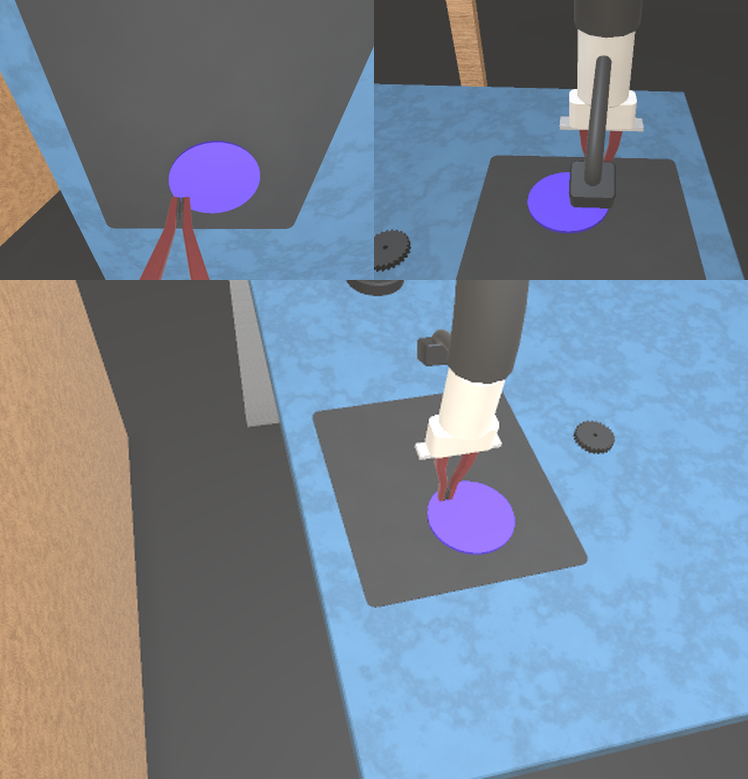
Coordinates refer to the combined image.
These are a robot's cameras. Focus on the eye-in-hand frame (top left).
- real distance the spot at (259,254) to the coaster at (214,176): 181 millimetres
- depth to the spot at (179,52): 116 millimetres
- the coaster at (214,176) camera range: 164 millimetres
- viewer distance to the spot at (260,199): 183 millimetres
